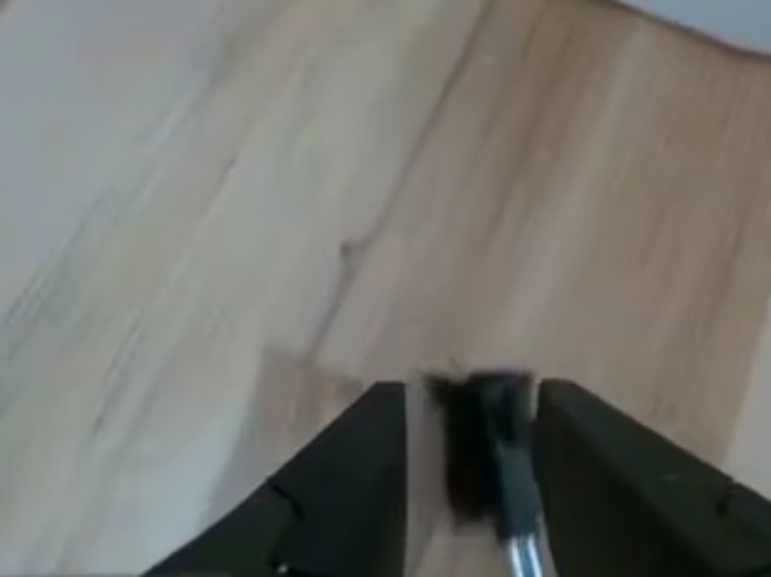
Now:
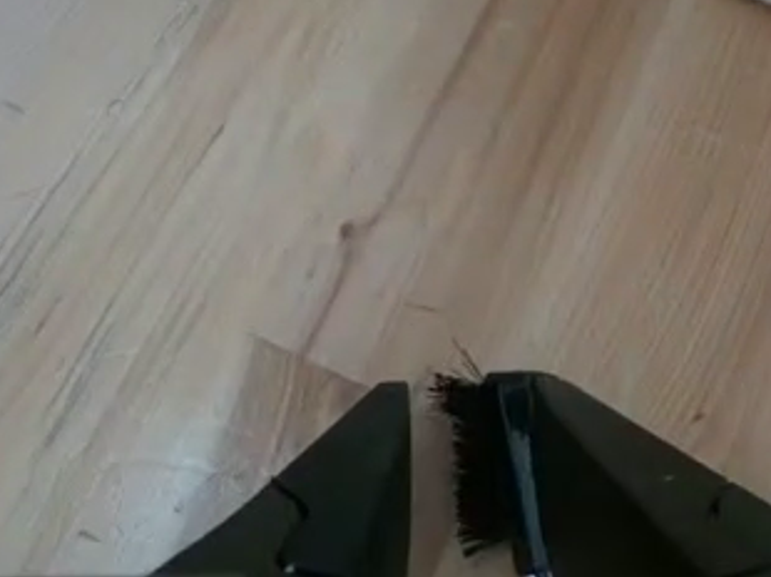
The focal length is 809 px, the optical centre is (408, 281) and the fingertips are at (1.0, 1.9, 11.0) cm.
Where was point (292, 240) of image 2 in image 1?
[298, 258]
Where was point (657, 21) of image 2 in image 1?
[619, 56]
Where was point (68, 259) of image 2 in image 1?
[101, 280]
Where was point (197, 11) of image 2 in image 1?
[211, 53]
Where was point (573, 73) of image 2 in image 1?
[544, 104]
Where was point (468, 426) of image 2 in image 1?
[455, 421]
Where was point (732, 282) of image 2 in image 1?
[685, 290]
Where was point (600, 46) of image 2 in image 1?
[567, 79]
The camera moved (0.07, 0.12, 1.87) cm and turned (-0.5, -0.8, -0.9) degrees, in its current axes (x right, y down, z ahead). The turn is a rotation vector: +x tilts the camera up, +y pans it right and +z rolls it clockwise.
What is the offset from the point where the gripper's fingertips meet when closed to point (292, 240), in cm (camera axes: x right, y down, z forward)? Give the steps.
In image 1: (298, 258)
Lens distortion: small
With the camera's turn undone = (298, 258) rotated by (0.5, 0.8, 0.9) degrees = (310, 249)
Parallax in x = 310 - 292 = 18 px
Pixels from centre = 310 - 408 = -98 px
Depth = (focal length × move right - pixels from centre × move ahead) / parallax = (809 × 0.07 - (-98) × 1.87) / 18 = (56.63 - (-183.26)) / 18 = 239.89 / 18 = 13.3 cm
Right of the camera = (x - centre x) × depth / focal length = (292 - 408) × 13.3 / 809 = -1.9 cm
Down from the camera = (y - centre y) × depth / focal length = (240 - 281) × 13.3 / 809 = -0.7 cm
Offset = (right, down, depth) - fingertips = (-1.9, -0.7, 13.3) - (1.0, 1.9, 11.0) = (-2.9, -2.6, 2.3) cm
Would the fingertips close on that exact spot? no
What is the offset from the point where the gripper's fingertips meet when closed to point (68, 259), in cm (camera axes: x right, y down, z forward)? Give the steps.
In image 1: (101, 280)
Lens distortion: small
With the camera's turn undone = (101, 280) rotated by (0.5, 0.8, 0.9) degrees = (114, 268)
Parallax in x = 114 - 68 = 46 px
Pixels from centre = 114 - 408 = -294 px
Depth = (focal length × move right - pixels from centre × move ahead) / parallax = (809 × 0.07 - (-294) × 1.87) / 46 = (56.63 - (-549.78)) / 46 = 606.41 / 46 = 13.2 cm
Right of the camera = (x - centre x) × depth / focal length = (68 - 408) × 13.2 / 809 = -5.5 cm
Down from the camera = (y - centre y) × depth / focal length = (259 - 281) × 13.2 / 809 = -0.4 cm
Offset = (right, down, depth) - fingertips = (-5.5, -0.4, 13.2) - (1.0, 1.9, 11.0) = (-6.5, -2.3, 2.2) cm
Would the fingertips close on that exact spot? no
